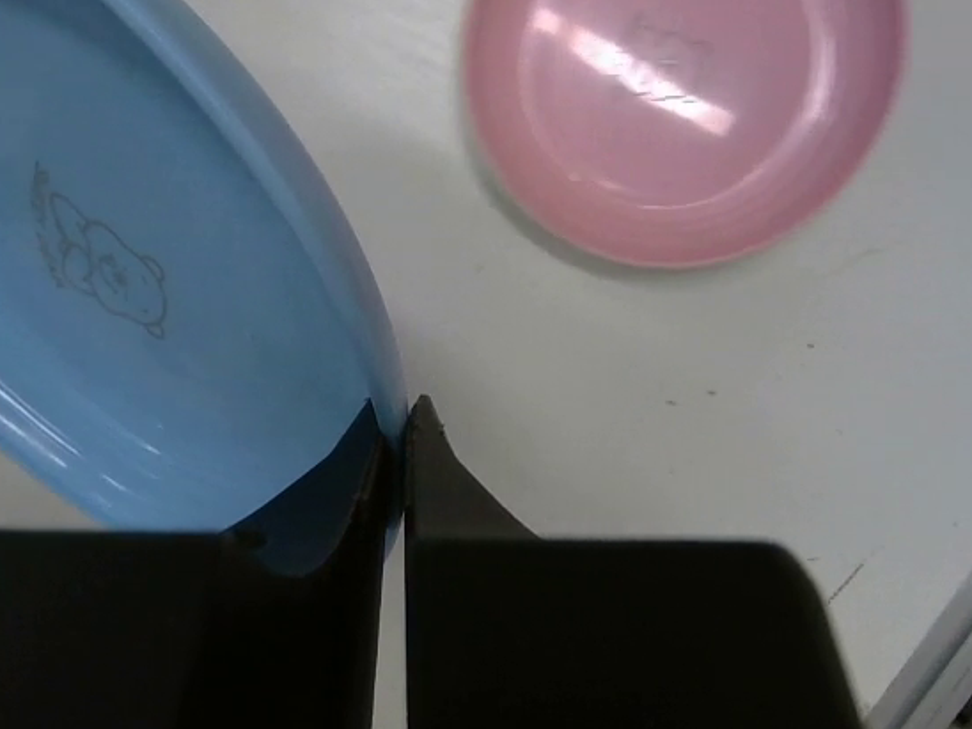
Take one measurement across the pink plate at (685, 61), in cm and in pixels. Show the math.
True size ≈ 20.8 cm
Edge pixels: (467, 82), (896, 82)
Size in the image = 896 - 467 = 429 px
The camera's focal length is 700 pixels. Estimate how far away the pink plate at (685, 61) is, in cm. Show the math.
Distance from the camera = focal length * true size / size in the image = 700 * 20.8 / 429 = 33.9 cm
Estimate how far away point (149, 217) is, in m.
0.159
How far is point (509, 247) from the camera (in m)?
0.374
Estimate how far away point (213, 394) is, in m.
0.185
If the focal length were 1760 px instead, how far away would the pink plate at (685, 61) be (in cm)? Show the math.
Distance from the camera = focal length * true size / size in the image = 1760 * 20.8 / 429 = 85.3 cm
